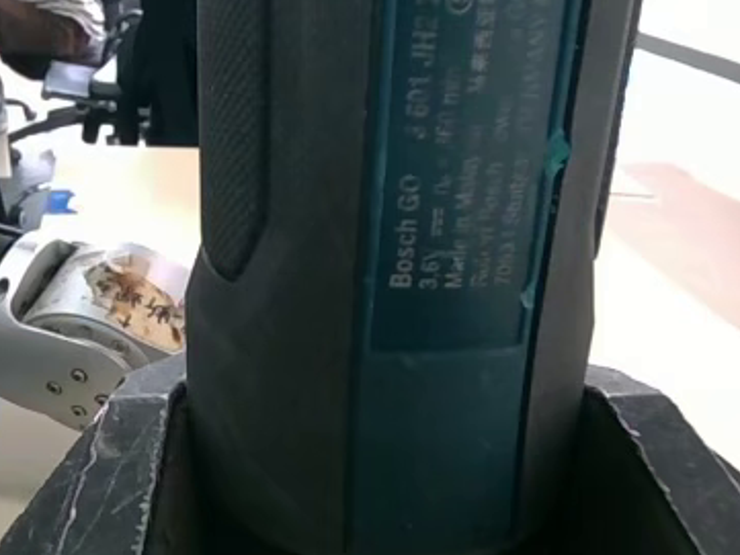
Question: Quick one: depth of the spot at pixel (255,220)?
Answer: Around 2.4 inches.

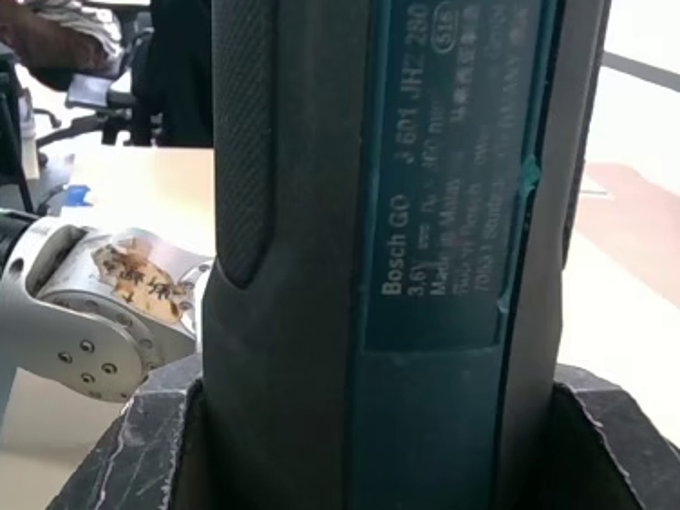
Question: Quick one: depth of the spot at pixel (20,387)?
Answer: Around 12.9 inches.

